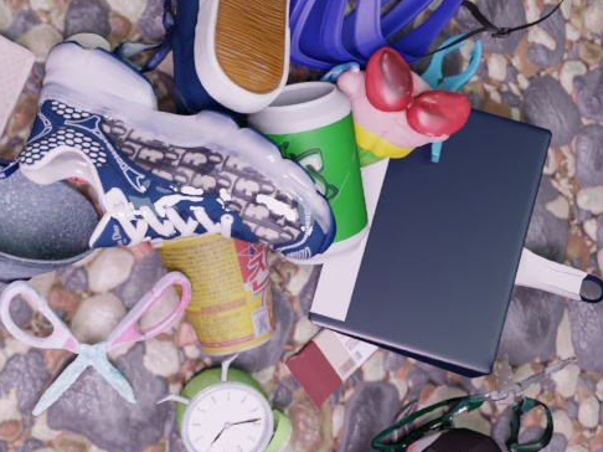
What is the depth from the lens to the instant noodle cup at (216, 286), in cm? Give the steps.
Edges: (215, 235), (215, 357)
Actual span across the line of sight ≈ 10.4 cm
Span in the image = 357 - 235 = 122 px
Focal length ≈ 1140 px
Depth = focal length * actual span / span in the image = 1140 * 10.4 / 122 = 97.2 cm
